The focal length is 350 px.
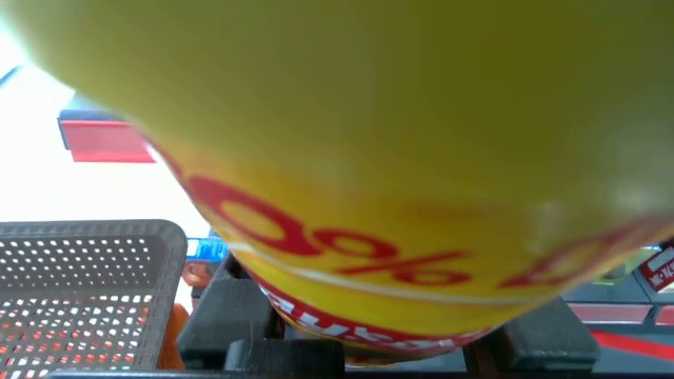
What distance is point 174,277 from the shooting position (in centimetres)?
25.6

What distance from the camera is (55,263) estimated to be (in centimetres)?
29.9

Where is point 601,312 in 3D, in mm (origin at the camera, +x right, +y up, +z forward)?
(410, -186, 534)

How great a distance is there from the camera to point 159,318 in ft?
0.79

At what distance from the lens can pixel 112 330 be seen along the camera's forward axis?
0.991 ft

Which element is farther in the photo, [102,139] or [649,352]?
[649,352]

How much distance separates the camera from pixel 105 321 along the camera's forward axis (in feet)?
1.01

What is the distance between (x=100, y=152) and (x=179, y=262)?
0.15 metres

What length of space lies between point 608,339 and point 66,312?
29.15 inches

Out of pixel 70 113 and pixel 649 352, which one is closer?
pixel 70 113

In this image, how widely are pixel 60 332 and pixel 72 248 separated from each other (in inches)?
2.94

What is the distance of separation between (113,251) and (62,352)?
92 mm

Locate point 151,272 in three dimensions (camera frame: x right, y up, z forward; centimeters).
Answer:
(-16.2, -7.1, 30.6)

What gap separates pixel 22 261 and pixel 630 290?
767 millimetres

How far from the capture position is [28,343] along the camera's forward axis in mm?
291

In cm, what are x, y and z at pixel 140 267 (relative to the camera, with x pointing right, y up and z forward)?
(-17.1, -6.7, 30.5)

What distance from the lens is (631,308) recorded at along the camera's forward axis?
52.9cm

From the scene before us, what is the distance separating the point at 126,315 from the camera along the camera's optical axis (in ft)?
1.01

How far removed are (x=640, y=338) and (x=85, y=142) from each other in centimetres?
81.0

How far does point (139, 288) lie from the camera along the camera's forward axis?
12.47 inches
